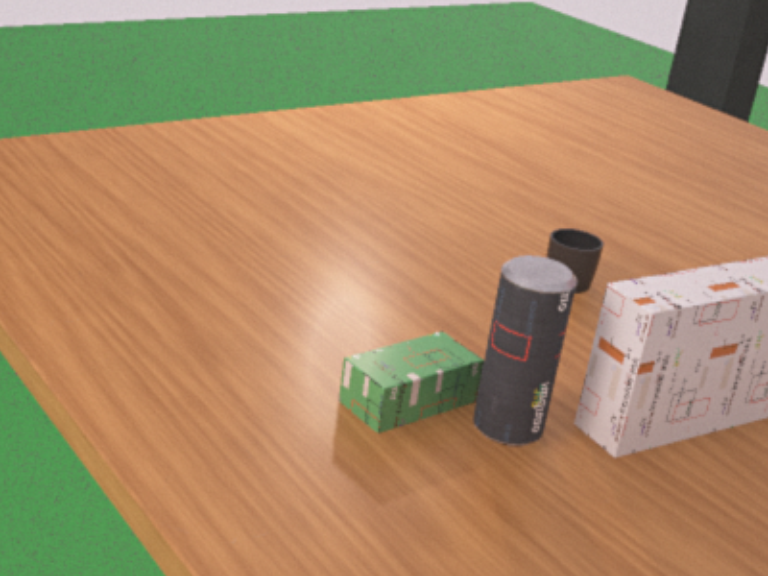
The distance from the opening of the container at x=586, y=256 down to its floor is 1.7 in.
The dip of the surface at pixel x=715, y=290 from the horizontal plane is 2 deg.
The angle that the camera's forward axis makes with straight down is 64 deg.
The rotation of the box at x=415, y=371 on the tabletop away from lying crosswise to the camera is 38 deg.
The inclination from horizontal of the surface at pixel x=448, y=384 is 90 deg.
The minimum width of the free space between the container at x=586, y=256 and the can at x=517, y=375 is 9.2 in.
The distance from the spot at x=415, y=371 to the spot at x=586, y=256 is 11.6 in.
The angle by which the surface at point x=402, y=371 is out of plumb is 89 deg.
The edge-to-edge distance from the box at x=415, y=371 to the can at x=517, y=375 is 0.5 in.
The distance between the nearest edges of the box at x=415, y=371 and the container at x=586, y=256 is 8.5 in.
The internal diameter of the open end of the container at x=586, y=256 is 1.8 in.
